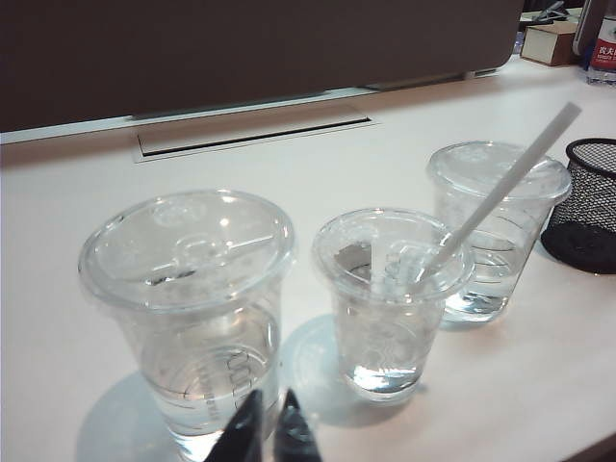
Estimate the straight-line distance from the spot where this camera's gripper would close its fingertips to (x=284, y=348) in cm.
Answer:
24.4

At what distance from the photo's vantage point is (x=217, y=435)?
0.232 m

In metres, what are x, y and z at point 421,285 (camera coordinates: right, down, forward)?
(0.057, 0.029, 0.237)

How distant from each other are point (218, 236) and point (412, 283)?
0.106 metres

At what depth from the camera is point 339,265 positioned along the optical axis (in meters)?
0.250

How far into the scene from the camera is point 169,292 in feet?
0.561

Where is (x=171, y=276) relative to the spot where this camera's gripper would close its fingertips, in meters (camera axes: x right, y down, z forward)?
(-0.050, -0.020, 0.085)

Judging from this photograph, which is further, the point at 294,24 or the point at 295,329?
the point at 294,24

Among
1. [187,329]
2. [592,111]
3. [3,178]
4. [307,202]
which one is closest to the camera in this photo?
[187,329]

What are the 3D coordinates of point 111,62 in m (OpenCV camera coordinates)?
(-0.309, -0.256, 0.662)

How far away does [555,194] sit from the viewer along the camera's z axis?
28.3cm

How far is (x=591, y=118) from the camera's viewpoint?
75.2cm

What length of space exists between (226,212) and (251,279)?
0.053 m

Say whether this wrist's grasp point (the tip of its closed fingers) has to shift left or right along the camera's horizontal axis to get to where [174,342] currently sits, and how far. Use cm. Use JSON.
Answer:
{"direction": "left", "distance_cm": 5.0}

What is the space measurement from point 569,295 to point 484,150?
157 mm

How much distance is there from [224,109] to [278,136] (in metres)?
0.166

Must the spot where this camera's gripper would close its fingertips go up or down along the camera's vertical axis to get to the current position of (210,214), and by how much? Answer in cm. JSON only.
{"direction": "up", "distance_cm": 4.7}

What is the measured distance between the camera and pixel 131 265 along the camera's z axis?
187 mm

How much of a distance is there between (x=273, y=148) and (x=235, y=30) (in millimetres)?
216

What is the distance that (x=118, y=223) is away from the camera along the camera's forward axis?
21.0 centimetres

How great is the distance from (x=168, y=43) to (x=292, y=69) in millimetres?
211

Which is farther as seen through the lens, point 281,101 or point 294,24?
point 281,101

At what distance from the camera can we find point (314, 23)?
749mm

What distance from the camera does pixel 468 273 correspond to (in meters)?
0.238

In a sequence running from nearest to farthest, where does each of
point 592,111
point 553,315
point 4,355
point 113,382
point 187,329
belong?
point 187,329 → point 113,382 → point 4,355 → point 553,315 → point 592,111

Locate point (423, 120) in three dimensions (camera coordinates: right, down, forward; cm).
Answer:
(18.4, -19.0, 74.6)

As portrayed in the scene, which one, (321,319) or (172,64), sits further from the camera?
(172,64)
